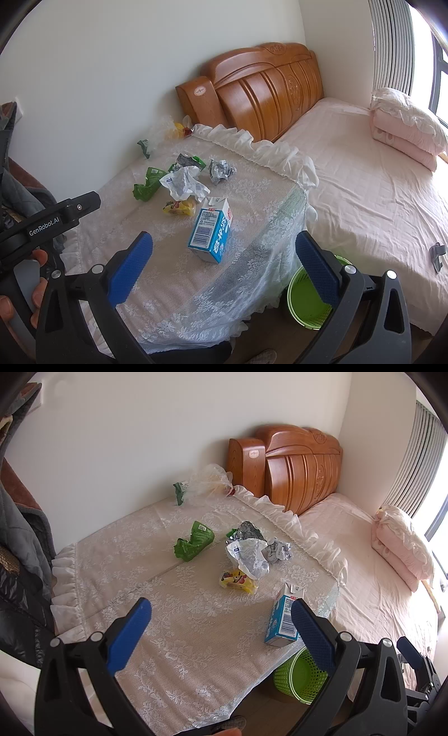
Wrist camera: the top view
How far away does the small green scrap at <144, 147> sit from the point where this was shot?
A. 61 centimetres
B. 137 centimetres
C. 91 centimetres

A

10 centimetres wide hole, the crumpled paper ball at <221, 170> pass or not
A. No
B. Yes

B

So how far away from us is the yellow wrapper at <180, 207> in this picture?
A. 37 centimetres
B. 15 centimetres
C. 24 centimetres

A

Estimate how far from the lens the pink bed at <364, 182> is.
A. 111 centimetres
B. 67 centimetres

B

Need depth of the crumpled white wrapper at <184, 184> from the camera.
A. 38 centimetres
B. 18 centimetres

A

